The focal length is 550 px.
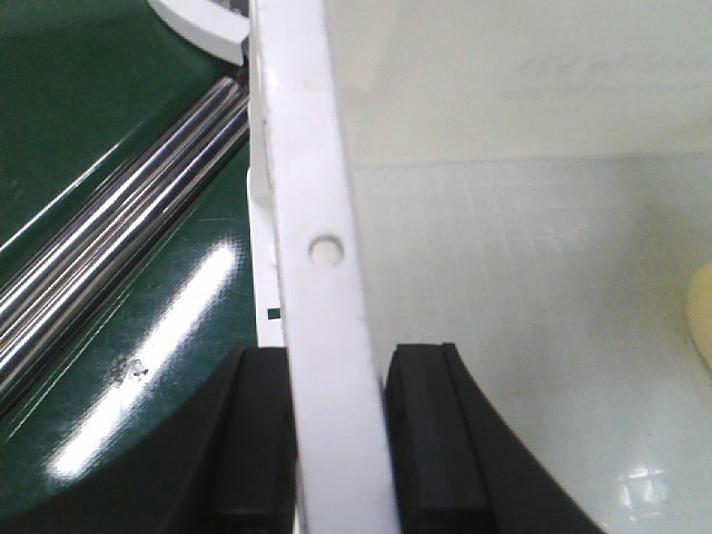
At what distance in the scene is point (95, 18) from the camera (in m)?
0.56

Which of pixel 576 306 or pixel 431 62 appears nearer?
pixel 431 62

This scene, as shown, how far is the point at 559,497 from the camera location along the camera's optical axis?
70 millimetres

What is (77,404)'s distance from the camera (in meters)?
0.42

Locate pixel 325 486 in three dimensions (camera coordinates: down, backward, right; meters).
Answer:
(0.037, -0.083, -0.002)

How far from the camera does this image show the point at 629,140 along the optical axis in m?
0.36

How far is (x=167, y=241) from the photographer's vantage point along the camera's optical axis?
47.8cm

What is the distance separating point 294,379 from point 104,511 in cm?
3.5

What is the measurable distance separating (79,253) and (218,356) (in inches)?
7.45

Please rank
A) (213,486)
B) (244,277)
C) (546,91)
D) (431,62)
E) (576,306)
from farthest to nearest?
(244,277)
(576,306)
(546,91)
(431,62)
(213,486)

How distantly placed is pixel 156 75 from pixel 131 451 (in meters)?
0.53

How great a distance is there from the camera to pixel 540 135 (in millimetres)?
337

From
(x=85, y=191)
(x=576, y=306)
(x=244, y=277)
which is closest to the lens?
(x=576, y=306)

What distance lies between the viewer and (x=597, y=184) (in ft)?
1.21

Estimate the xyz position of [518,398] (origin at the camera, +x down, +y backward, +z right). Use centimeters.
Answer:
(9.0, -32.1, 10.4)

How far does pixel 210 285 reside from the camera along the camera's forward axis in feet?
1.46

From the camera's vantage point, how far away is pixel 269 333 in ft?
1.06

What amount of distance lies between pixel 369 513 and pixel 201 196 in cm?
43.4

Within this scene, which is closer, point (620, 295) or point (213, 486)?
point (213, 486)

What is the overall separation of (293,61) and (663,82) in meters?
0.27

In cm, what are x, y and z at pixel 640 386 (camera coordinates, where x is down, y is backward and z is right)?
(8.4, -32.7, 17.7)

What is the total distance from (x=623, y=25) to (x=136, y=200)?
0.40 m

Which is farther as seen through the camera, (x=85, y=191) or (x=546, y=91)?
(x=85, y=191)
